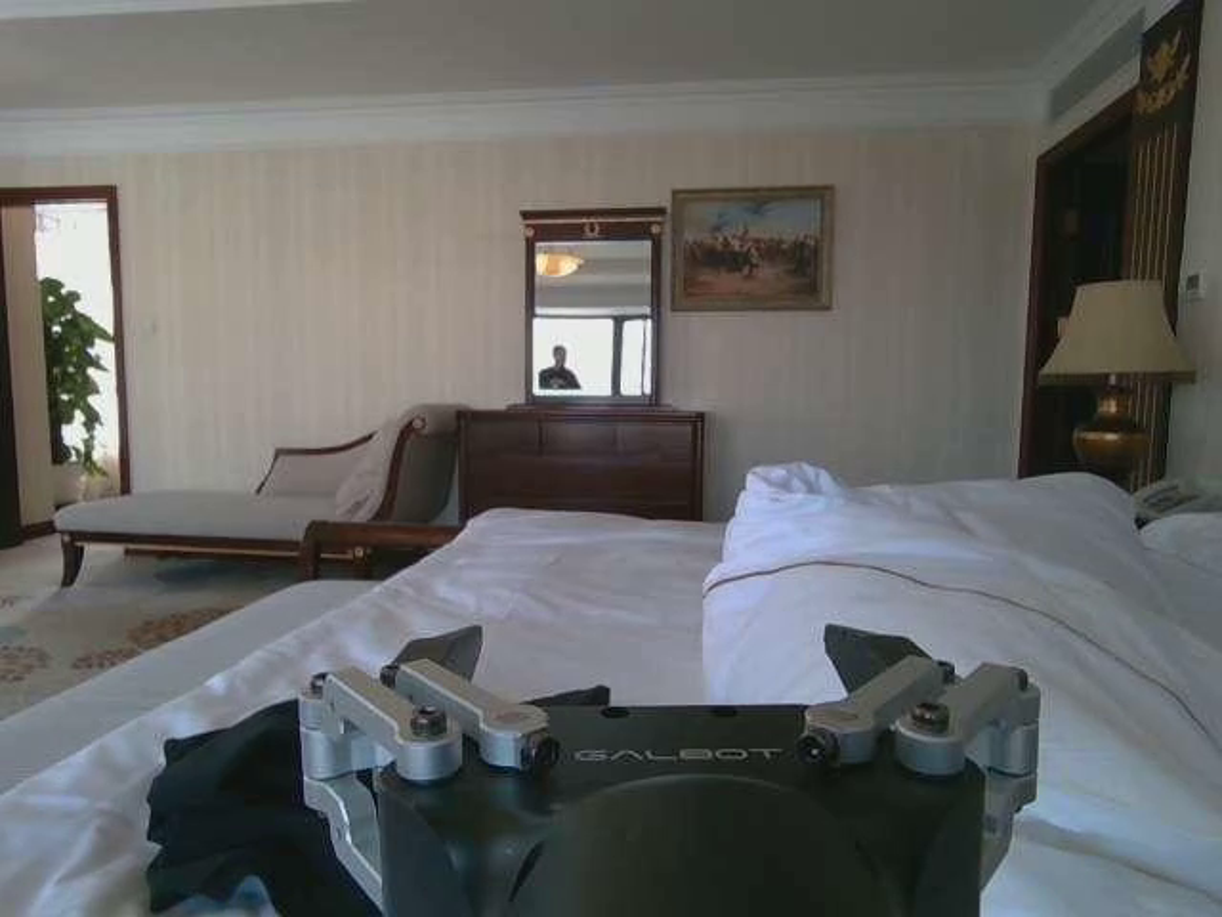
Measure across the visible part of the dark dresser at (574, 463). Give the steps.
Physical size ≈ 112.9 cm
Edges: (459, 463), (701, 463)
Size in the image = 701 − 459 = 242 px
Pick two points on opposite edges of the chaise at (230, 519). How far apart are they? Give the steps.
Physical size ≈ 193.3 cm
Edges: (63, 567), (454, 455)
Size in the image = √((454 − 63)² + (567 − 455)²) = 407 px
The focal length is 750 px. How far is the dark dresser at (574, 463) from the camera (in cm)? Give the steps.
Distance from the camera = focal length × physical size / size in the image = 750 × 112.9 / 242 = 349.9 cm
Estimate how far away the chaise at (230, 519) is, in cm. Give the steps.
Distance from the camera = focal length × physical size / size in the image = 750 × 193.3 / 407 = 356.2 cm
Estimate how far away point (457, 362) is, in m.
3.97
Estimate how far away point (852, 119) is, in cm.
362.2
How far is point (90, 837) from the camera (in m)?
0.54
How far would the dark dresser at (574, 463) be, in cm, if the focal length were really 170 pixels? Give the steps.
Distance from the camera = focal length × physical size / size in the image = 170 × 112.9 / 242 = 79.3 cm
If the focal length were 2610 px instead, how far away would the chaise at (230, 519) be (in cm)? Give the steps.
Distance from the camera = focal length × physical size / size in the image = 2610 × 193.3 / 407 = 1239.6 cm
